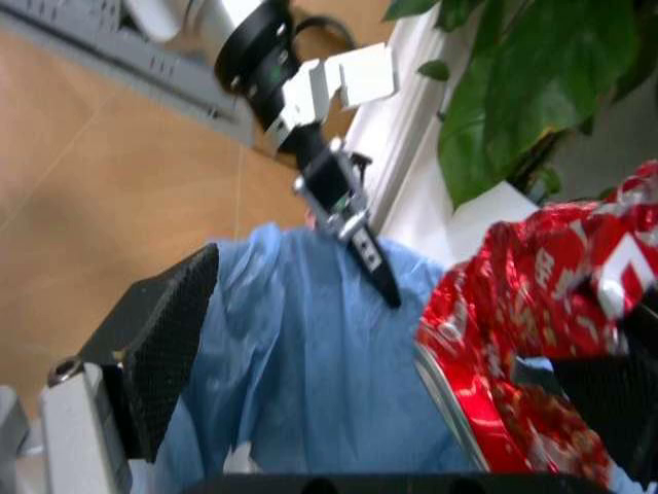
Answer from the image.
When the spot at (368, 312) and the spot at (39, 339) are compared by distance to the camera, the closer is the spot at (368, 312).
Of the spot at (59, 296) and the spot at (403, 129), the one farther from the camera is the spot at (403, 129).
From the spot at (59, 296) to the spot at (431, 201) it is 27 in.
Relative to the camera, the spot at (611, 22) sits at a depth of 17 in.
